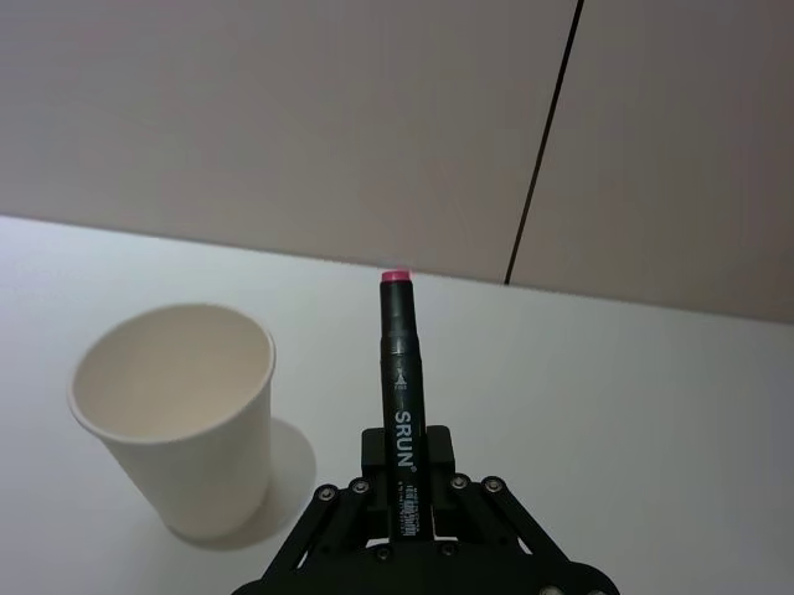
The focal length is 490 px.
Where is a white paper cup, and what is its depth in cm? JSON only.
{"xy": [175, 415], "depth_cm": 27.7}
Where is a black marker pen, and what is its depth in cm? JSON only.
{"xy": [400, 360], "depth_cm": 16.4}
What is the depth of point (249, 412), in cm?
22.3
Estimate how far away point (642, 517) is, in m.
0.294
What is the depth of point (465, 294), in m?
0.422
